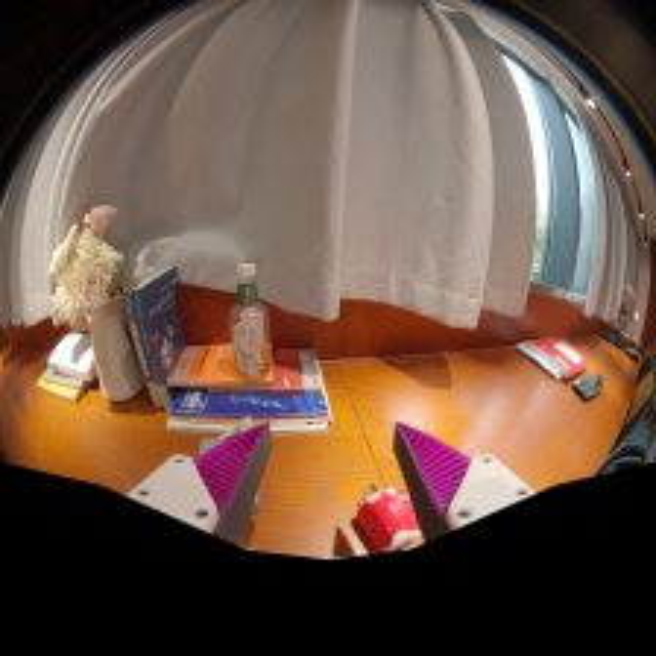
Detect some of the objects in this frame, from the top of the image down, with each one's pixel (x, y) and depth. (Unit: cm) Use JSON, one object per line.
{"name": "blue book", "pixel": [153, 314], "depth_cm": 36.7}
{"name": "glass bottle", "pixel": [247, 320], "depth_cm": 39.4}
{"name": "orange book", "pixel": [212, 364], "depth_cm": 47.2}
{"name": "blue book", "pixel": [188, 402], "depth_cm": 40.1}
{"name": "red toy", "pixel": [388, 516], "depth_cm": 19.5}

